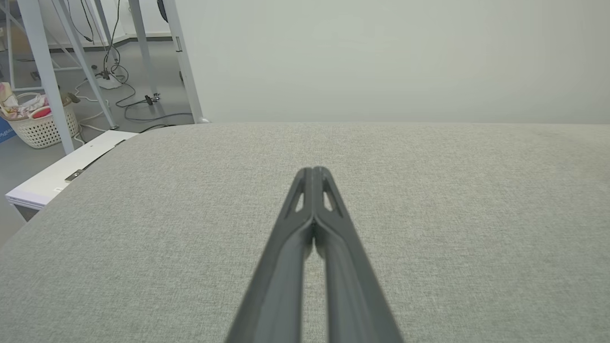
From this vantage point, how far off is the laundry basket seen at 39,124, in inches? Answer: Around 43.8 inches.
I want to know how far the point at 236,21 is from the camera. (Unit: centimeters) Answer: That's 58.6 centimeters.
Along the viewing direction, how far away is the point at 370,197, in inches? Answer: Approximately 11.8 inches.
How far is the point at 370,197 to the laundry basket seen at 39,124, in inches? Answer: Close to 57.9 inches.
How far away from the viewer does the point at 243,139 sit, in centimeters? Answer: 42.0 centimeters or so.
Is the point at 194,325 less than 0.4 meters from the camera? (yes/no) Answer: Yes.
